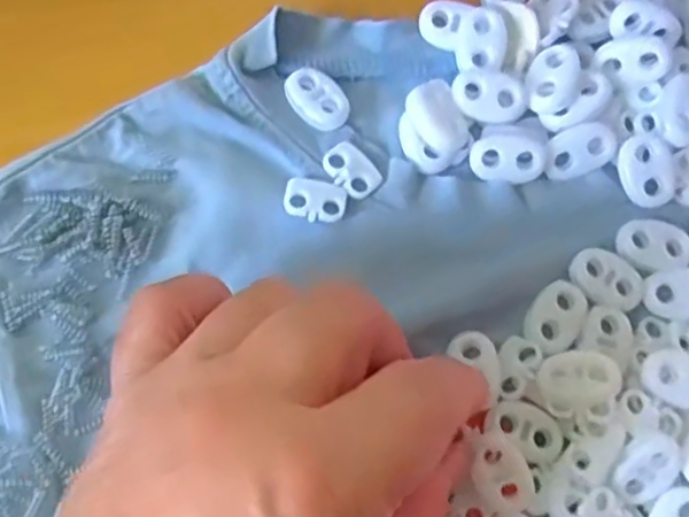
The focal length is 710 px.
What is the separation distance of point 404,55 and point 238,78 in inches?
2.16

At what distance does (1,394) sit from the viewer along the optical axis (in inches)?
7.63

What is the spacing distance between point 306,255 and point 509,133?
7.2cm

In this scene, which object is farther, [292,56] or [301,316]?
[292,56]

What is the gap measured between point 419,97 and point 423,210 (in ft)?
0.11

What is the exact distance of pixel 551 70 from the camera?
0.721 feet

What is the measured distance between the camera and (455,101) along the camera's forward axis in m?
0.22

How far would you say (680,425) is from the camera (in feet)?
0.67

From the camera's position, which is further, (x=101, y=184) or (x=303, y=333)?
(x=101, y=184)

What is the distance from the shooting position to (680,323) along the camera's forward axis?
0.698 feet

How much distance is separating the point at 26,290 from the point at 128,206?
0.124 feet

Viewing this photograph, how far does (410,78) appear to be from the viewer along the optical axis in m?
0.23

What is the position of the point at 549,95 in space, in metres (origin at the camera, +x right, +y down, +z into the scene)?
(0.062, -0.049, 0.219)

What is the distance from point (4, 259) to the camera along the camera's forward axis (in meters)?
0.20

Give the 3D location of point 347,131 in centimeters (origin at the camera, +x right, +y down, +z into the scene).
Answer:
(0.1, -4.0, 22.3)

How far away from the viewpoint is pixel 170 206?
0.21 meters

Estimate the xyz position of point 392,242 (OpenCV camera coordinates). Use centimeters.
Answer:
(1.4, -0.5, 21.6)

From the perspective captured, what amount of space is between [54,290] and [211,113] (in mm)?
71

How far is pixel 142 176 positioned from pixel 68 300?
0.143 feet

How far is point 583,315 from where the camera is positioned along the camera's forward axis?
212 millimetres
